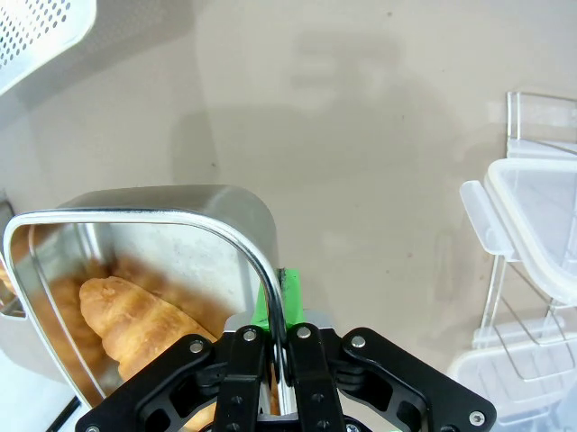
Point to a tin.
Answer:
[145, 202]

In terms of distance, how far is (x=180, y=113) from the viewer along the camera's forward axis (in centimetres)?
26.7

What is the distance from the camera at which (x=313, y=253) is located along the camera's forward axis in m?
0.29

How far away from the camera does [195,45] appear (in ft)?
0.81

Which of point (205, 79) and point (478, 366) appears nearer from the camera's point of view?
point (205, 79)

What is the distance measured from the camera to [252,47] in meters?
0.24

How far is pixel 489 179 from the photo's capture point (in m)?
0.23

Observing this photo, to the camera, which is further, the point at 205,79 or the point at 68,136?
the point at 68,136

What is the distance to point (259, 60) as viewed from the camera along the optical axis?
0.802ft

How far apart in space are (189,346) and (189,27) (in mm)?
260

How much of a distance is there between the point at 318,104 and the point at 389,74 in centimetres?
6.3

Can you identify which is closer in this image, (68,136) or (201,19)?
(201,19)

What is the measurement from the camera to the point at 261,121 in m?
0.26

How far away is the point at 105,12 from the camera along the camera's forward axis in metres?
0.24

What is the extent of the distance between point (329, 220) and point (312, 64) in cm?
13.1

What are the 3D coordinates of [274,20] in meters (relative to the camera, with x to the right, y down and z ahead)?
(-0.014, -0.165, 0.232)

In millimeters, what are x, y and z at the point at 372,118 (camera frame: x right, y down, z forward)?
(64, -83, 247)

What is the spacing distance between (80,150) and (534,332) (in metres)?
0.53
